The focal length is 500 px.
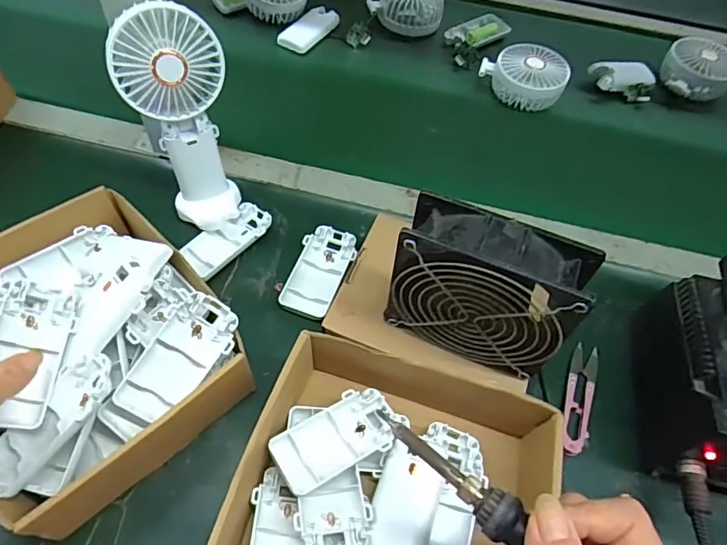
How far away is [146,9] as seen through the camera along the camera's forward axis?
369 millimetres

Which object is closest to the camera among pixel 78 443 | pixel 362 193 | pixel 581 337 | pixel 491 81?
pixel 78 443

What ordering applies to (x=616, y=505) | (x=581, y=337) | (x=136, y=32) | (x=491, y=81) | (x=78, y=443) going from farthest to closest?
(x=491, y=81), (x=581, y=337), (x=136, y=32), (x=78, y=443), (x=616, y=505)

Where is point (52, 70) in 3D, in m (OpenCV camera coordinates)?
(-0.506, -0.328, 0.806)

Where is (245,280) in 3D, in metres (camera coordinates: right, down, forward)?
(-0.111, 0.008, 0.471)

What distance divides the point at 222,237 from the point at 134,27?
191 millimetres

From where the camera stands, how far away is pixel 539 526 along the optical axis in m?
0.225

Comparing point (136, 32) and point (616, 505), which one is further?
point (136, 32)

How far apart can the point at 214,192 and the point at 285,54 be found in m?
0.293

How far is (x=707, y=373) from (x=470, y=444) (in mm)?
176

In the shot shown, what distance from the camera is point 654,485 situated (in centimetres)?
40.6

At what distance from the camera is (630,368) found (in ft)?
1.498

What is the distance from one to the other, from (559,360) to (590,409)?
0.048 m

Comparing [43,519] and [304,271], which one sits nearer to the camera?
[43,519]

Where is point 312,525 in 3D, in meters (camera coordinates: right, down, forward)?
(-0.035, 0.171, 0.340)

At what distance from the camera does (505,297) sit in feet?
1.038

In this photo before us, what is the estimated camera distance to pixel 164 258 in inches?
15.41

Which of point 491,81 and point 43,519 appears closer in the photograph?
point 43,519

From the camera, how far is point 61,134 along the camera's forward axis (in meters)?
0.544

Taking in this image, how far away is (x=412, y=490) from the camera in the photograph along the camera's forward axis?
0.351 meters

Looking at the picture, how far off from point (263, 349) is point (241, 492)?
157 mm

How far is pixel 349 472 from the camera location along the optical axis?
367mm

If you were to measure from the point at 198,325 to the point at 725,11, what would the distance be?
1177 mm
